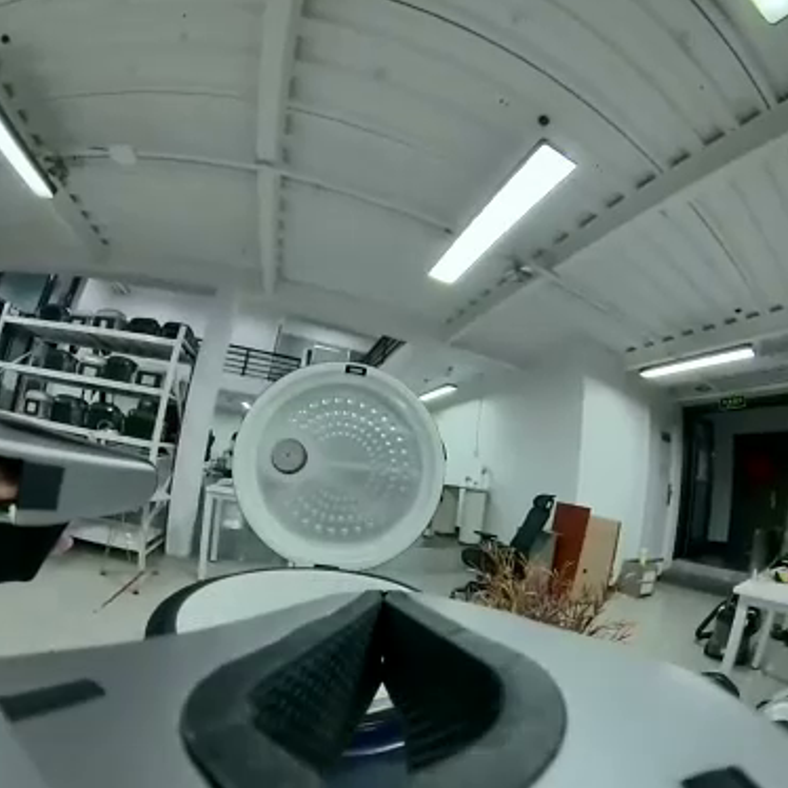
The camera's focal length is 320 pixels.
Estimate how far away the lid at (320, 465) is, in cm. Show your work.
Physical span ≈ 26.8 cm
Opposite edges: (232, 465), (443, 465)
Apparent span = 443 - 232 = 211 px
Distance from the camera = focal length · physical span / apparent span = 320 · 26.8 / 211 = 40.6 cm
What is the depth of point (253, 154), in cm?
146.7
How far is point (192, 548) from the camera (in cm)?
266.9
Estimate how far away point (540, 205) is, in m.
1.628
